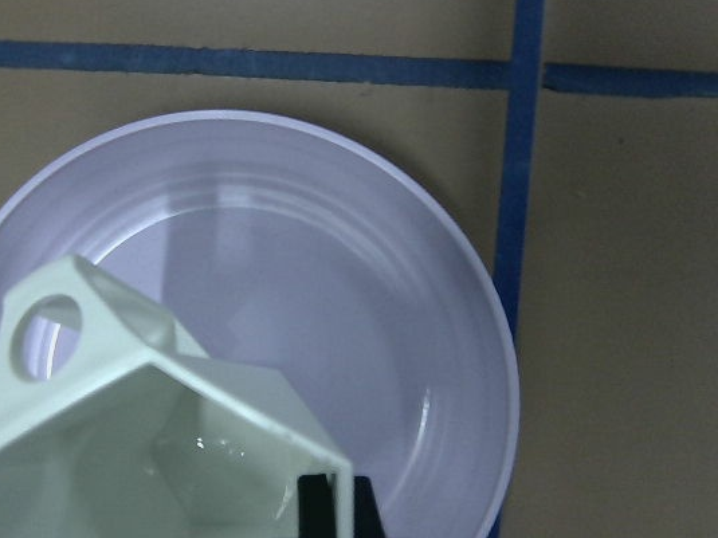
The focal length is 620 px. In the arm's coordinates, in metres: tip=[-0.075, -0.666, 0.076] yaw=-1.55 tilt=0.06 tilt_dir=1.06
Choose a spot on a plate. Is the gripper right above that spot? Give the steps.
Plate: pixel (396, 269)
Where the gripper would land: (336, 428)
Offset right in the image ≈ 0.021 m
Offset up in the image ≈ 0.059 m
Image right, in the arm's axes = (cos(yaw), sin(yaw)) = (cos(-1.55), sin(-1.55)) = (0.021, -1.000)
Image up, in the arm's axes = (-sin(yaw), cos(yaw)) = (1.000, 0.021)
Move = offset right × image right + offset up × image up = 0.021 × (0.021, -1.000) + 0.059 × (1.000, 0.021) = (0.059, -0.020) m
Goal = tip + move = (-0.075, -0.666) + (0.059, -0.020) = (-0.016, -0.686) m
Distance to move = √(0.059² + (-0.020)²) = 0.062 m
Lined up (within 0.02 m)? 0.062 ≥ 0.02, so no
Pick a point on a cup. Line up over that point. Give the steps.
Cup: pixel (129, 429)
Where the gripper would land: (336, 428)
Offset right in the image ≈ -0.067 m
Offset up in the image ≈ 0.008 m
Image right, in the arm's axes = (cos(yaw), sin(yaw)) = (cos(-1.55), sin(-1.55)) = (0.021, -1.000)
Image up, in the arm's axes = (-sin(yaw), cos(yaw)) = (1.000, 0.021)
Move = offset right × image right + offset up × image up = -0.067 × (0.021, -1.000) + 0.008 × (1.000, 0.021) = (0.007, 0.067) m
Goal = tip + move = (-0.075, -0.666) + (0.007, 0.067) = (-0.068, -0.599) m
Distance to move = √(0.007² + 0.067²) = 0.067 m
Lined up to begin with (within 0.02 m)? 0.067 ≥ 0.02, so no
